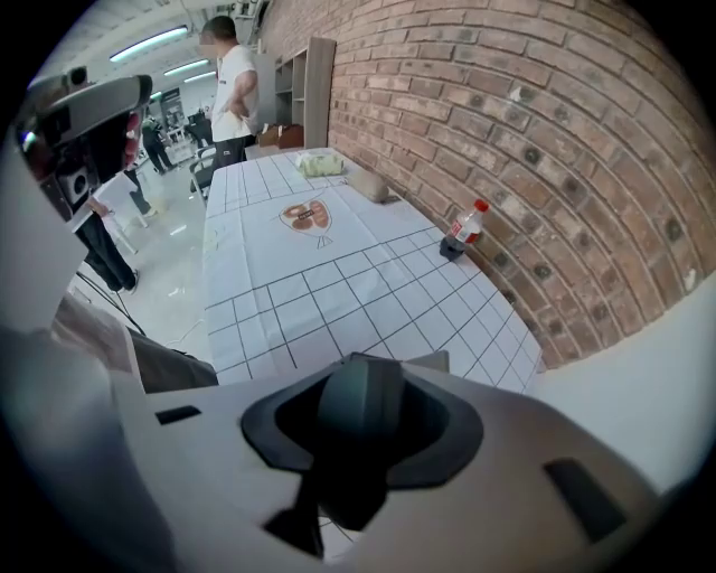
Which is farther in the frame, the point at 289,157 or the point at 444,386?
the point at 289,157

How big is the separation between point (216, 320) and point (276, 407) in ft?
0.935

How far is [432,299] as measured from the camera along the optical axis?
334mm

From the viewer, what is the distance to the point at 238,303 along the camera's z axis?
0.861 feet

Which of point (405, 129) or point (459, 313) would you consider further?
point (405, 129)

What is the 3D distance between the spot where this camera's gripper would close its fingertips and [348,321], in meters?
0.176

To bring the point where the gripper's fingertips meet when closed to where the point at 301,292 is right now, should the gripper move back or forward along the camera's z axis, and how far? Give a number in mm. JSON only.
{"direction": "forward", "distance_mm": 190}

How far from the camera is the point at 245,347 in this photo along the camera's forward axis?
228 mm

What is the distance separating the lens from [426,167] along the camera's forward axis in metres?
0.436

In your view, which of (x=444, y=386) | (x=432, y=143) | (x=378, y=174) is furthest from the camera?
(x=378, y=174)

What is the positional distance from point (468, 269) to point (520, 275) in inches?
5.48

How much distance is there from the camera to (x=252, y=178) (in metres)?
0.502

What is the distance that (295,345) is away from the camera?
0.246 m

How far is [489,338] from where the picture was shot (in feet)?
0.996

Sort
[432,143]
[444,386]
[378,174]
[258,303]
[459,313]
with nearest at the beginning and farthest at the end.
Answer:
[444,386] → [258,303] → [459,313] → [432,143] → [378,174]

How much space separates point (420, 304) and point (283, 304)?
25.4 cm

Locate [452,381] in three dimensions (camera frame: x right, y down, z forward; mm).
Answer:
(48, 51, 77)

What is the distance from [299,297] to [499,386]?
16.71 inches

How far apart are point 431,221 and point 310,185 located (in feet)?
1.369

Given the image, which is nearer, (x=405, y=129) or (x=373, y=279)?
(x=373, y=279)

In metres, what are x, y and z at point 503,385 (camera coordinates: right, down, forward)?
(0.285, 0.202, 0.252)

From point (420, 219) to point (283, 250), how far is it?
39.4cm

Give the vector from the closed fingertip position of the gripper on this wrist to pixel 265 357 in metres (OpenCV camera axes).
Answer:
(-0.141, 0.058, 0.121)

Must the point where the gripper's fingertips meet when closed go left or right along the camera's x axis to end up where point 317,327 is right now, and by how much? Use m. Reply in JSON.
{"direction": "left", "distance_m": 0.067}

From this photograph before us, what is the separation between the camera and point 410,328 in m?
0.292

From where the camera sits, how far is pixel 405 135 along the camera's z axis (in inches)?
17.14

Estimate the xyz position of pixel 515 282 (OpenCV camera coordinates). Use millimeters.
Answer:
(395, -7, 351)
